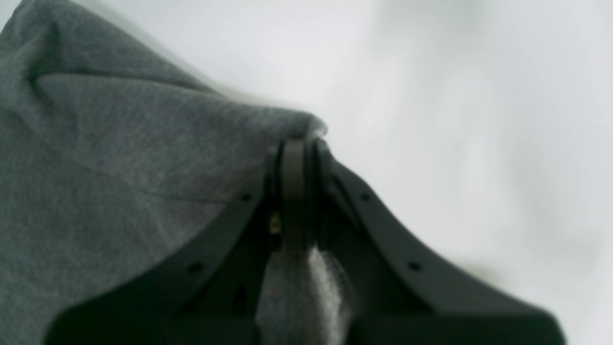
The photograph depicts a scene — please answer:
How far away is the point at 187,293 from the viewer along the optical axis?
0.168 feet

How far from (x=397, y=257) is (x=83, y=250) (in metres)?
0.15

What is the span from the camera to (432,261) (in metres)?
0.06

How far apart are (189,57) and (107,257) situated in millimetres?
114

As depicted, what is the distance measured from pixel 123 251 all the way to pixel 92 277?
0.83 inches

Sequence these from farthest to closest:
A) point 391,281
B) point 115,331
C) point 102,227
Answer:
point 102,227 > point 391,281 > point 115,331

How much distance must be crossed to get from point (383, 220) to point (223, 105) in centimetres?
8.7

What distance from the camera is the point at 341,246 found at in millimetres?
89

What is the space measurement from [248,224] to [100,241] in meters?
0.10

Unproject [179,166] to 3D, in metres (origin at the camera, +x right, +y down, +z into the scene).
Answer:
(-0.059, -0.003, 0.121)

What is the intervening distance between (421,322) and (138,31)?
7.54 inches

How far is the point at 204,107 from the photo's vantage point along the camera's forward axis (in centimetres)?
12.0

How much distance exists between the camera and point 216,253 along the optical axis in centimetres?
6.2

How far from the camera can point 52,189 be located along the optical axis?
0.421ft

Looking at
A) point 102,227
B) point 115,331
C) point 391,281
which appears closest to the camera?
point 115,331

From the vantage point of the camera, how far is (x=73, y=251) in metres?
0.13

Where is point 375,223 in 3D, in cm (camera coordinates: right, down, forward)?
(1.9, 1.4, 7.3)

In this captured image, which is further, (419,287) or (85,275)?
(85,275)

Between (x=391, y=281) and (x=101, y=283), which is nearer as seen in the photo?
(x=391, y=281)

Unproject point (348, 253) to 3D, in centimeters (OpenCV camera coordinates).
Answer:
(1.3, 2.6, 8.4)

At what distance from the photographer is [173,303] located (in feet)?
0.16

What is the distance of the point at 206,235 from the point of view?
6.8cm

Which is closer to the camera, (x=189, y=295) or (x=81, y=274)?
(x=189, y=295)
